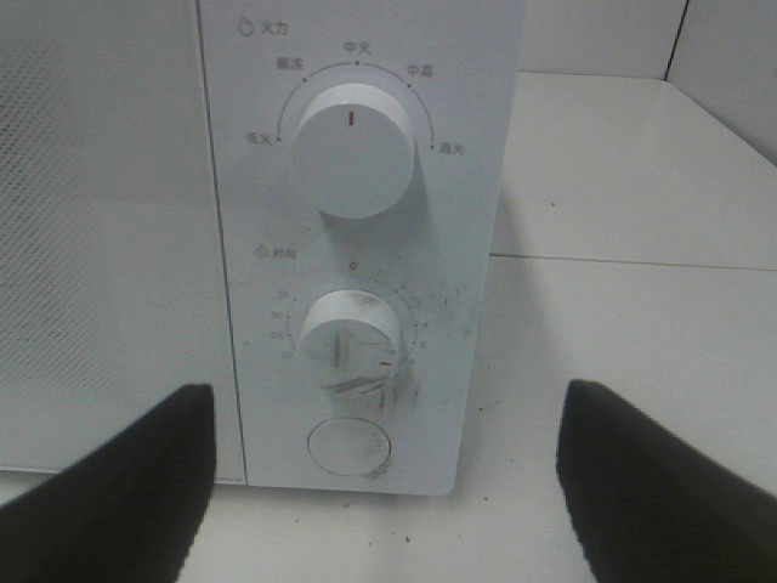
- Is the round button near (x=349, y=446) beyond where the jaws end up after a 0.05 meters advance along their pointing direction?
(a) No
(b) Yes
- (b) Yes
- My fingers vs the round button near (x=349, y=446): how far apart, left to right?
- 15 millimeters to the left
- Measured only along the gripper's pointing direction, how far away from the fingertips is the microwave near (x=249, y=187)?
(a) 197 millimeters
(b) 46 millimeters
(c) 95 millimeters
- (c) 95 millimeters
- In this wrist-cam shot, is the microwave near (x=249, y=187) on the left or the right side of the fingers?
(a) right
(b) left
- (b) left
